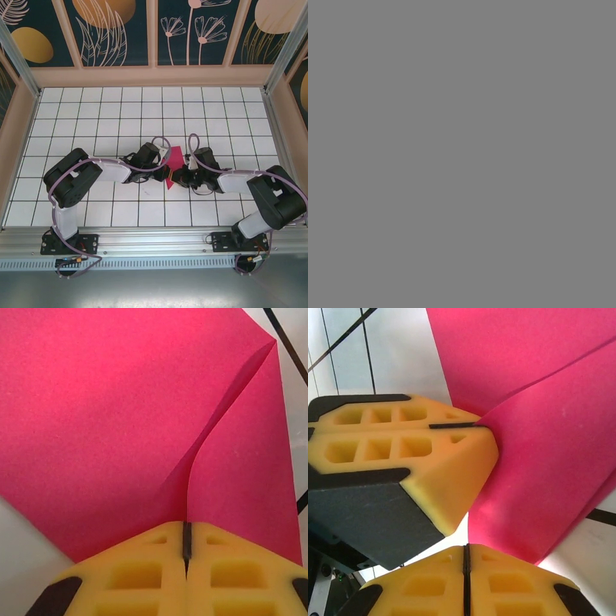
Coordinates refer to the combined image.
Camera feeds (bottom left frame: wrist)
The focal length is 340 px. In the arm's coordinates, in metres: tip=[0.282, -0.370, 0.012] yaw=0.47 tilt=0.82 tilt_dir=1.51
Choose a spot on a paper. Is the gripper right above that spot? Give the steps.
Paper: at (81, 364)
Going straight down, the gripper lands at: (179, 538)
Gap right in the image ~ -0.031 m
Gap up in the image ~ 0.047 m
Image right, in the arm's axes = (cos(yaw), sin(yaw)) = (cos(0.47), sin(0.47)) = (0.892, 0.453)
Image up, in the arm's axes = (-sin(yaw), cos(yaw)) = (-0.453, 0.892)
Move = gap right * image right + gap up * image up = -0.031 * (0.892, 0.453) + 0.047 * (-0.453, 0.892) = (-0.049, 0.028) m
Goal = tip + move = (0.282, -0.370) + (-0.049, 0.028) = (0.233, -0.342) m
Length of the move = sqrt((-0.049)**2 + 0.028**2) = 0.056 m
Lined up (within 0.02 m)? 0.056 >= 0.02, so no
